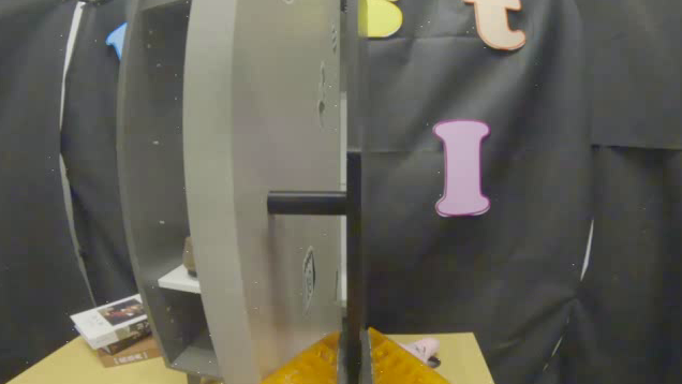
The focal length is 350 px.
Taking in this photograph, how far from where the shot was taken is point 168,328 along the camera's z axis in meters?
0.59

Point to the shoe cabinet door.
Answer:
(262,130)

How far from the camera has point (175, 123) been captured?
63.6 cm

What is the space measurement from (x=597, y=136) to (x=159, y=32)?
3.968 ft

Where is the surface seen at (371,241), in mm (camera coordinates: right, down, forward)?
(89, 166, 996)

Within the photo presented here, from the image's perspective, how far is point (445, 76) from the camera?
0.93 m

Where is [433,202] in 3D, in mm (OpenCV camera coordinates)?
(266, 33, 970)

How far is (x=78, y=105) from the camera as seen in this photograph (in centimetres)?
100.2

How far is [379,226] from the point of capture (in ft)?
3.24

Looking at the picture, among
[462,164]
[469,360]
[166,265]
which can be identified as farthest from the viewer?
[462,164]

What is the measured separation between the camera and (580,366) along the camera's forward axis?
0.81 metres

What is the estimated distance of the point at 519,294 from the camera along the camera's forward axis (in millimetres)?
983

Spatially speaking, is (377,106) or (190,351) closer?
(190,351)

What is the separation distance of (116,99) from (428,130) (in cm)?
108.3

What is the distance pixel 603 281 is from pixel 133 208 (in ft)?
4.11

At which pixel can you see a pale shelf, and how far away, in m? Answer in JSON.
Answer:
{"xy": [181, 278], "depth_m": 0.582}

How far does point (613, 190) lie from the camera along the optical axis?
79.8 centimetres

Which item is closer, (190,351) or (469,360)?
(190,351)

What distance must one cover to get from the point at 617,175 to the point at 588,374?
2.486 feet
